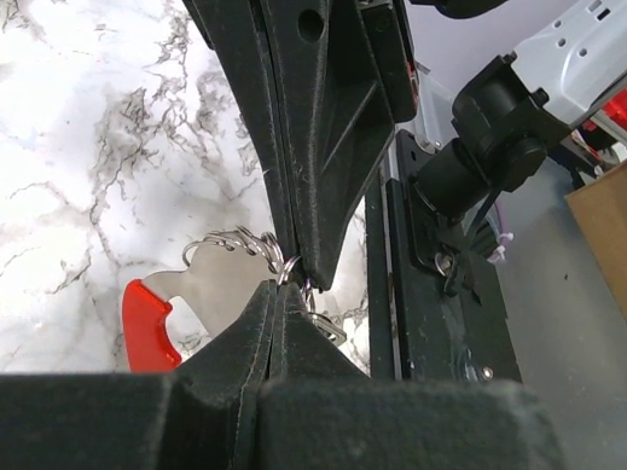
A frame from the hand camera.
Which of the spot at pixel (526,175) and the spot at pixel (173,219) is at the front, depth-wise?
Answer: The spot at pixel (173,219)
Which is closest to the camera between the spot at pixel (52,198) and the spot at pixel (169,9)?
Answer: The spot at pixel (52,198)
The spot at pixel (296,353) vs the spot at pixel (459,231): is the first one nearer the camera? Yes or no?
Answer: Yes
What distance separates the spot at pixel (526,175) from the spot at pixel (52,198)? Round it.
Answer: Around 36 cm
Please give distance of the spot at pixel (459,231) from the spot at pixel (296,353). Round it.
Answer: Around 41 cm
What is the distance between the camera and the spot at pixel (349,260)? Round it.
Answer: Around 37 cm
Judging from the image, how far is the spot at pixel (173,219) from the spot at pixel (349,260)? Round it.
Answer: Around 14 cm
